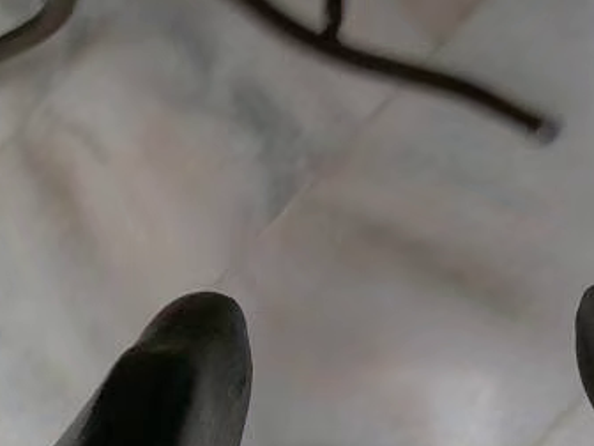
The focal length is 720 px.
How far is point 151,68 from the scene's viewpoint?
2.520 feet

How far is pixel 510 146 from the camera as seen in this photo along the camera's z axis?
682mm

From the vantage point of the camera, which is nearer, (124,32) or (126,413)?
(126,413)

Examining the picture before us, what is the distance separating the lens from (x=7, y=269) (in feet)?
2.376

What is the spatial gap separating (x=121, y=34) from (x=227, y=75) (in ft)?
0.447

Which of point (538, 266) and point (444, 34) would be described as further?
point (444, 34)

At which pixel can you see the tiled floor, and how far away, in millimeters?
(359, 144), 699 millimeters

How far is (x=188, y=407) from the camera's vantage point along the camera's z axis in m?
0.068

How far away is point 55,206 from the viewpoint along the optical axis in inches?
29.02

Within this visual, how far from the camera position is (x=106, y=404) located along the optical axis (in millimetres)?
69

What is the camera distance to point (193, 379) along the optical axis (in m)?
0.071

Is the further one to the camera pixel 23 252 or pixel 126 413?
pixel 23 252

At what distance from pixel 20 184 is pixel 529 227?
0.512 metres

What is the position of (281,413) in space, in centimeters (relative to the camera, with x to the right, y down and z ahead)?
(-1.3, 17.4, 64.5)

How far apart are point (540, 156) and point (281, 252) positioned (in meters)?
0.263

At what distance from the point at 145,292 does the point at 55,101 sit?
0.242 metres

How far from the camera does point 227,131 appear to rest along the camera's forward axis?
0.725 meters

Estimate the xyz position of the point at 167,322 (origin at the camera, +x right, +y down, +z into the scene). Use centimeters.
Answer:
(-1.6, 1.2, 8.7)
